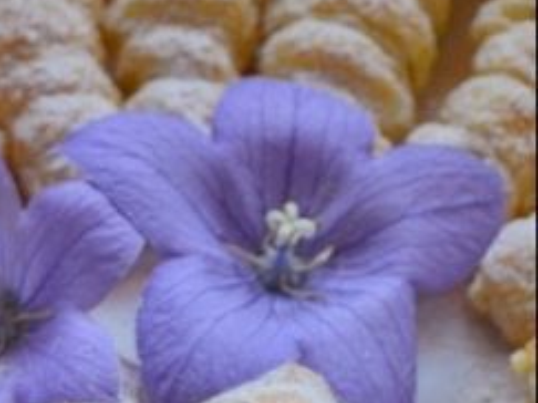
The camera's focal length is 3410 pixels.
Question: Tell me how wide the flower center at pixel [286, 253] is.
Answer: about 1.5 centimetres

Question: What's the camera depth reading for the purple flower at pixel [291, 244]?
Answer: about 59.8 centimetres

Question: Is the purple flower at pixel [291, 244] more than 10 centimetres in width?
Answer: nope

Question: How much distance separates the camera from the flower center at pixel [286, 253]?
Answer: about 59.8 centimetres

